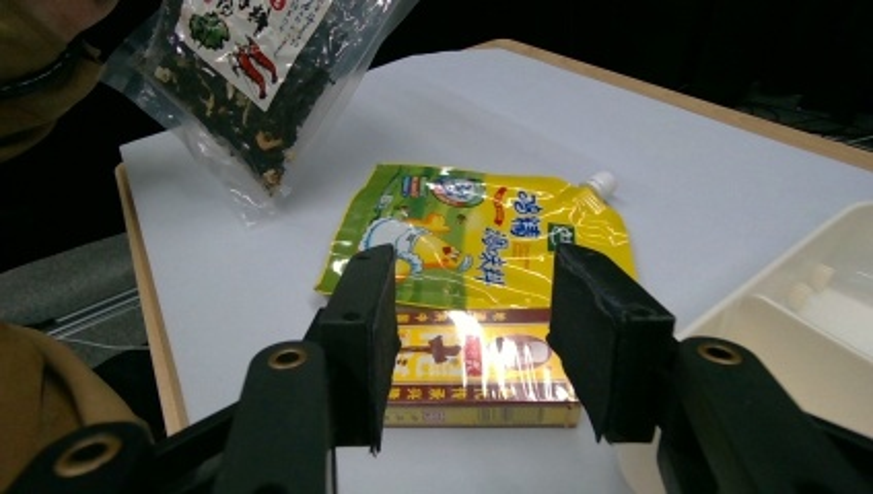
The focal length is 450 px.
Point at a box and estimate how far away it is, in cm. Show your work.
Location: (480, 377)
Edges: (482, 311), (482, 427)
Apparent span = 427 - 311 = 116 px
Actual span ≈ 6.1 cm
Depth = focal length × actual span / apparent span = 450 × 6.1 / 116 = 23.7 cm
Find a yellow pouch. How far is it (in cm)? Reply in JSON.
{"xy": [474, 225], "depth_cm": 32.4}
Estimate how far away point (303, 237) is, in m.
0.351
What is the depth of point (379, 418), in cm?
7.9
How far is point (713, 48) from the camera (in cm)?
144.3
